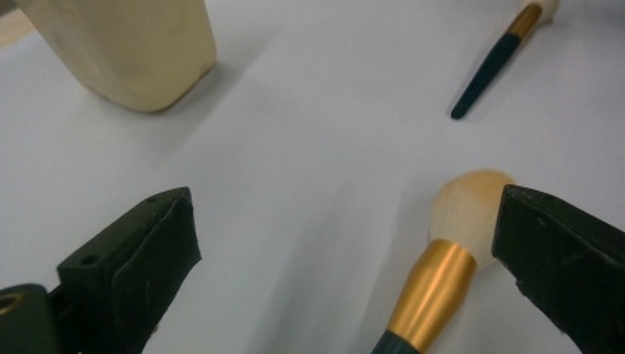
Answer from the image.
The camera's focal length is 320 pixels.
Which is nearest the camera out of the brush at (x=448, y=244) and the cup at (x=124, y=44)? brush
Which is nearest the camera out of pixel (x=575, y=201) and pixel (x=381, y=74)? pixel (x=575, y=201)
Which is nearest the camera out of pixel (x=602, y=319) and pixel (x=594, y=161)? pixel (x=602, y=319)
